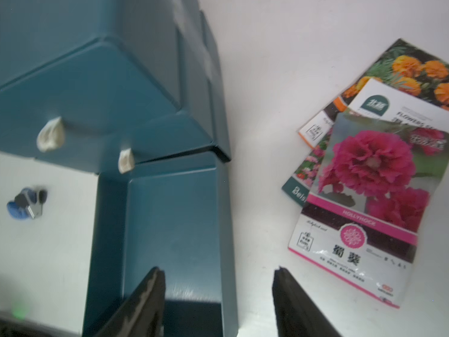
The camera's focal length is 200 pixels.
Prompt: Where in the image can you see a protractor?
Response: Not in the image

Prompt: Is the target, the open drawer at (174,228), left or right of where the fingers are?
Response: left

